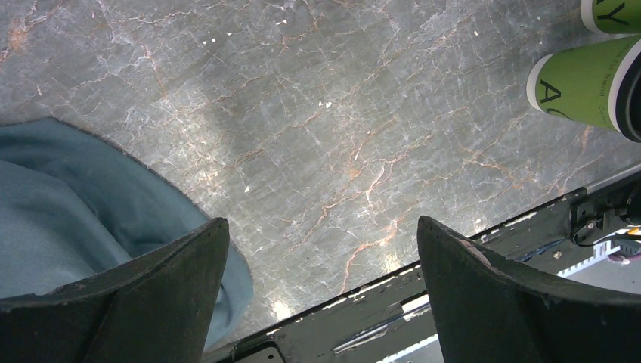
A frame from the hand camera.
Answer left or right: which side of the hand is the blue cloth near [54, 209] on in the photo?
Answer:
left
Does the cup near [611, 17] need to move down or up in the image so that it reaches the blue cloth near [54, 209]?
Answer:
down
To get the blue cloth near [54, 209] over to the cup near [611, 17], would it have to go right or left in the image?
Answer:
right
In the direction the gripper is pointing, would moving 0.07 meters leave the fingertips short of the blue cloth near [54, 209]? (Y/N)
Answer:
N
In the direction the gripper is pointing, would moving 0.1 meters take the fingertips beyond the cup near [611, 17]? (Y/N)
Answer:
N
